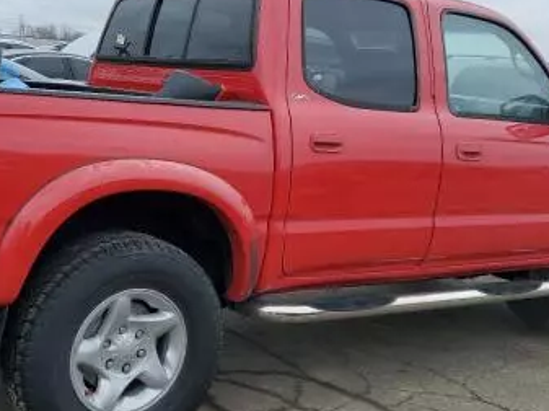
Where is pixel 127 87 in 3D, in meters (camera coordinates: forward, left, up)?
(4.60, 0.76, 0.61)

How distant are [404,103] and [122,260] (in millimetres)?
1658

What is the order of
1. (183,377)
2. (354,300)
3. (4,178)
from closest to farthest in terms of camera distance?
(4,178) < (183,377) < (354,300)

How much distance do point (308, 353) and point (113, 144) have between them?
2.23 m

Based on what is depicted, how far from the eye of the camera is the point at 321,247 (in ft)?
12.7

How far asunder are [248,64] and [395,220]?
3.26 ft

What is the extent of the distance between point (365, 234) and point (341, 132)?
0.49 metres

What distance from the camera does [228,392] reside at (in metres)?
4.24

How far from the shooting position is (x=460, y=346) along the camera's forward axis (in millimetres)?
5377

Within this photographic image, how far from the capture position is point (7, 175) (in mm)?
2894

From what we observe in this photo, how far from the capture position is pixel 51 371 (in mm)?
3067

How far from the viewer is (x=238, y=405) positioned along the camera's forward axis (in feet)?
13.4

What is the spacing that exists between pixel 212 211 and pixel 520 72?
218cm

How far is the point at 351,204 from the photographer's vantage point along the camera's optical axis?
12.8 ft

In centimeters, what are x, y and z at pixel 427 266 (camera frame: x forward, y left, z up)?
(442, -73, -29)

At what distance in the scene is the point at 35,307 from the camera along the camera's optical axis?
3.05 metres

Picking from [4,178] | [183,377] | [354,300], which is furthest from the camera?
[354,300]

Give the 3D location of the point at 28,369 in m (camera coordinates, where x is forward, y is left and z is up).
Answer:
(3.04, 0.85, -0.57)

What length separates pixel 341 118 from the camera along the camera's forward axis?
3857 millimetres

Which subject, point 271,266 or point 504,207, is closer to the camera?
point 271,266

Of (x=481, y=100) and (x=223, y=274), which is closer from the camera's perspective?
(x=223, y=274)

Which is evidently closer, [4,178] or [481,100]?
[4,178]

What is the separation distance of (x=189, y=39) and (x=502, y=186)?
5.60 feet
